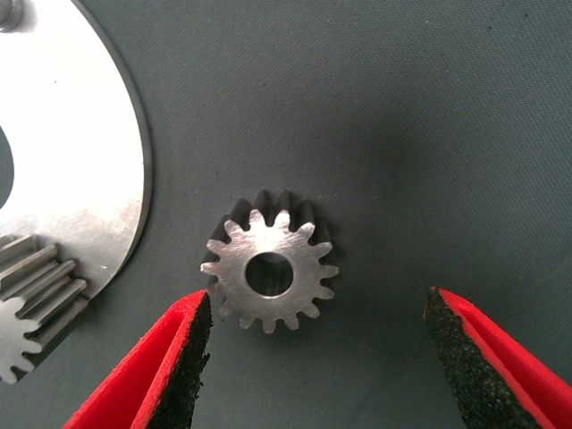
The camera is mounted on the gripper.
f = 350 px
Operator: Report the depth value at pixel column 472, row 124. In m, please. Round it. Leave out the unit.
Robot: 0.11
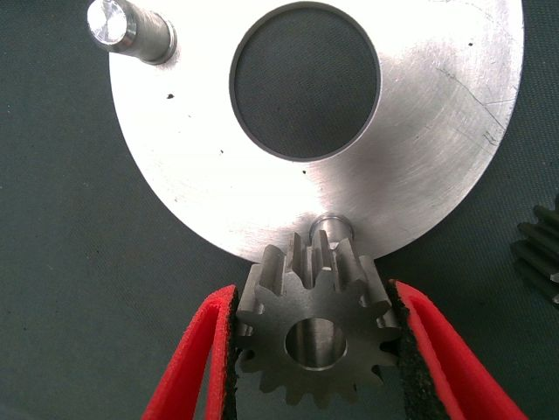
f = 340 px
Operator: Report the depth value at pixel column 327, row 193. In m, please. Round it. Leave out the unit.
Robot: 0.12
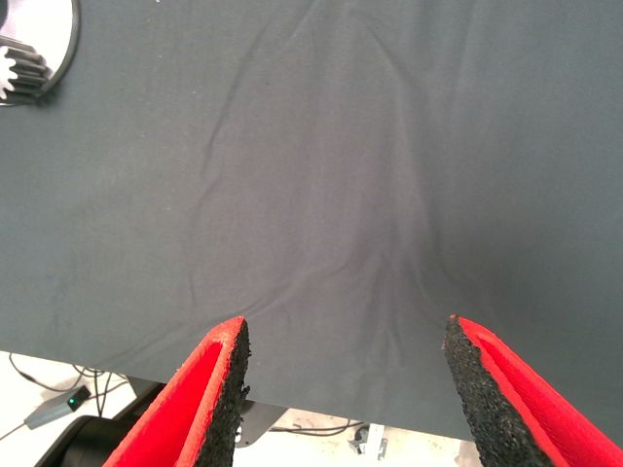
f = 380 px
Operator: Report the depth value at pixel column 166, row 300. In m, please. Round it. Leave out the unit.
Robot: 0.30
